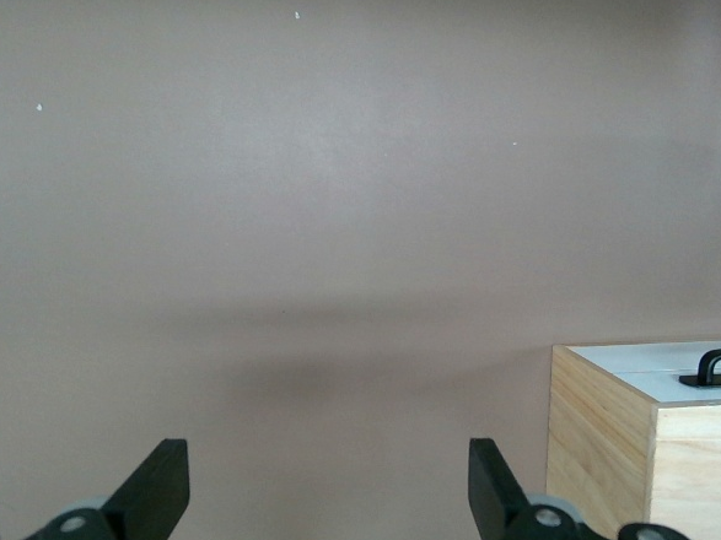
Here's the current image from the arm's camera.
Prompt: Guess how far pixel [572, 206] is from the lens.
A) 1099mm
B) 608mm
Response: B

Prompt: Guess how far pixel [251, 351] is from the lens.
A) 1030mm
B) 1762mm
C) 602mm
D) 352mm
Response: C

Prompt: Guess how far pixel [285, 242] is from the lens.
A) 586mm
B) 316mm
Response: A

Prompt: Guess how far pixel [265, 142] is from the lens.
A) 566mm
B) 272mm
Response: A

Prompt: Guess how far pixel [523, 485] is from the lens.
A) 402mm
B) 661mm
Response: B

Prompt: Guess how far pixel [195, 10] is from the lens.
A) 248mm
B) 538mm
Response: B

